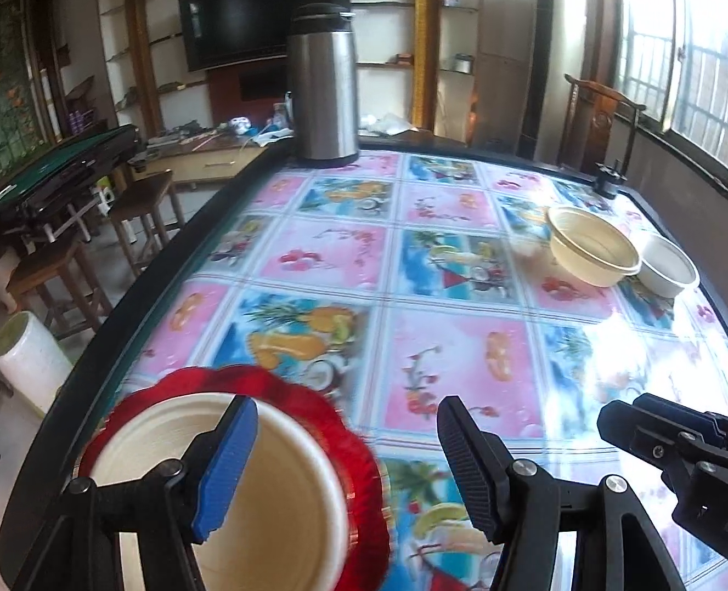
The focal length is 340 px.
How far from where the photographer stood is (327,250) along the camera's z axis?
38.9 centimetres

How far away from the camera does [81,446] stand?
190mm

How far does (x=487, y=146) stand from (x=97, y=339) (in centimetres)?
245.7

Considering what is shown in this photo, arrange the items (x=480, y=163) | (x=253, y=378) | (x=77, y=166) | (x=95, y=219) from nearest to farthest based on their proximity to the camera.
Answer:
1. (x=253, y=378)
2. (x=480, y=163)
3. (x=77, y=166)
4. (x=95, y=219)

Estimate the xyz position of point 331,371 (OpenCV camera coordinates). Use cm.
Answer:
(-2.6, 6.2, 26.8)

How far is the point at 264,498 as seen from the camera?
0.150 metres

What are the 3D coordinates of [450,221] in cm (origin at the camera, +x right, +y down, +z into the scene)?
(11.8, -10.2, 44.5)

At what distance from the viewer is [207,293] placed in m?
0.328

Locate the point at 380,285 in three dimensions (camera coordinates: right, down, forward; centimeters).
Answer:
(1.7, -1.0, 34.5)

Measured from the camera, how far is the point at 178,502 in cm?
6.0

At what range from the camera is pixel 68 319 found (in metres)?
1.220

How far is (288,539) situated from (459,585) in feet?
0.374

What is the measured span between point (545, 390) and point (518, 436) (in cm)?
5.4

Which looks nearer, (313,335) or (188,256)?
(313,335)

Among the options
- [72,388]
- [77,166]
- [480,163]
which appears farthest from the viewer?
[77,166]

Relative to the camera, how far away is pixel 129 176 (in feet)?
6.630

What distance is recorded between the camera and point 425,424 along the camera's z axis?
0.234m

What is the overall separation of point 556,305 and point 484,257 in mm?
103

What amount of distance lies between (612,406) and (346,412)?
0.182 metres

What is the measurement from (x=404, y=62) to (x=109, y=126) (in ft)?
8.626

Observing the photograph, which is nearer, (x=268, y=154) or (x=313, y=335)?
(x=313, y=335)

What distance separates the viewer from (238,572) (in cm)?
12.6

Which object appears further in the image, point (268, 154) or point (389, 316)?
point (268, 154)
